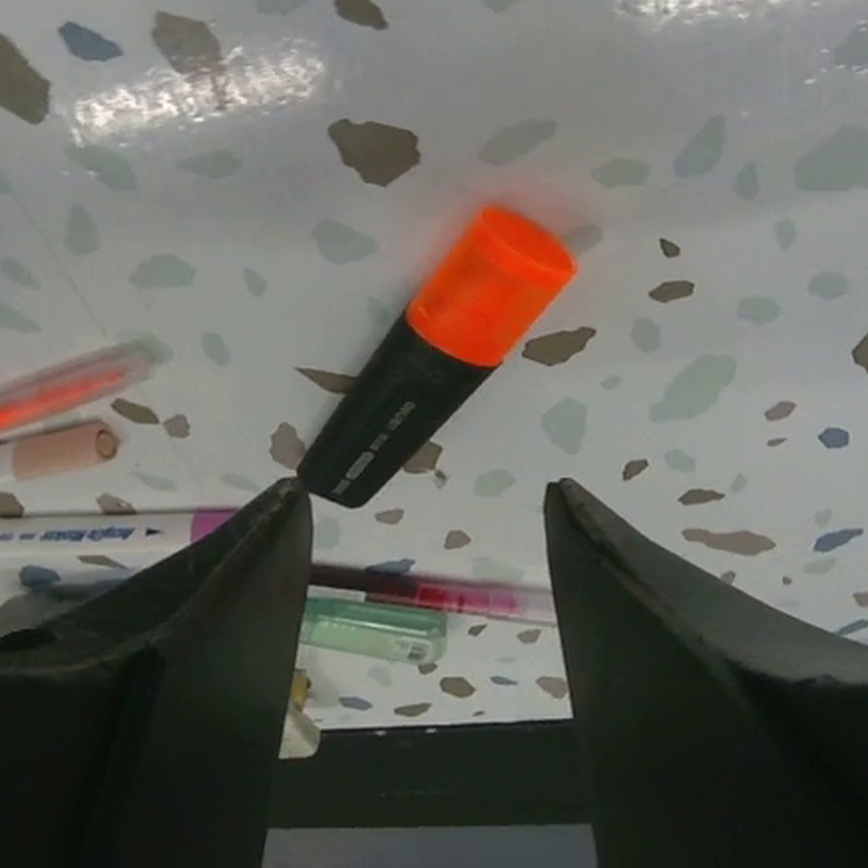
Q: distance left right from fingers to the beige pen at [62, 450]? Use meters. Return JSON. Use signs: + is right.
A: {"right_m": -0.11}
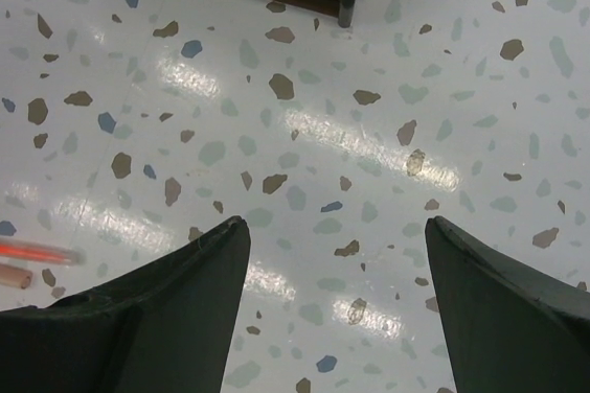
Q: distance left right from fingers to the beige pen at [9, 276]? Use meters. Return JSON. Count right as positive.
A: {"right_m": -0.23}
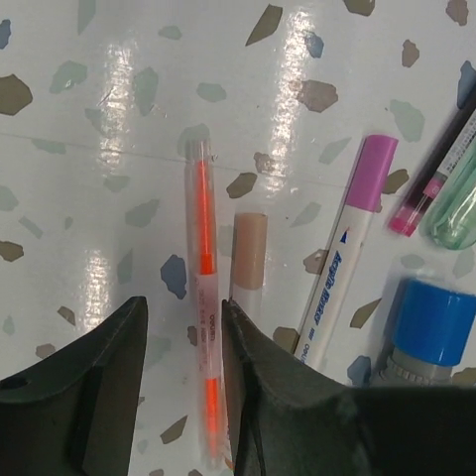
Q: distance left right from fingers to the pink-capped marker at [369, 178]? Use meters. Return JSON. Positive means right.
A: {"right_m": 0.08}
